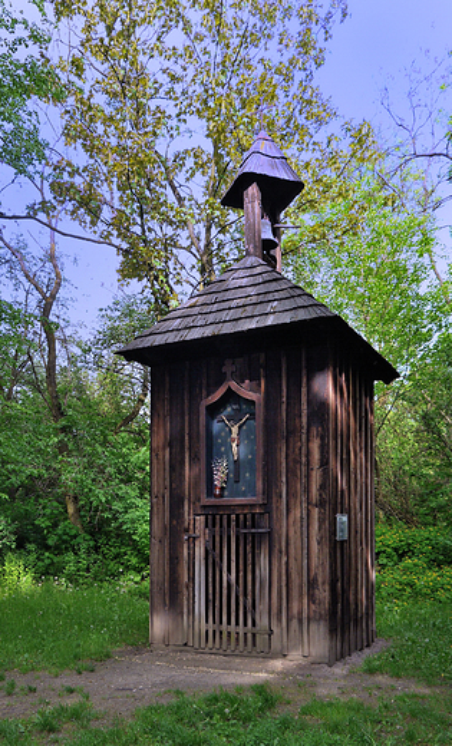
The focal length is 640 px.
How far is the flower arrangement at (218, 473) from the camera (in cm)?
759.8
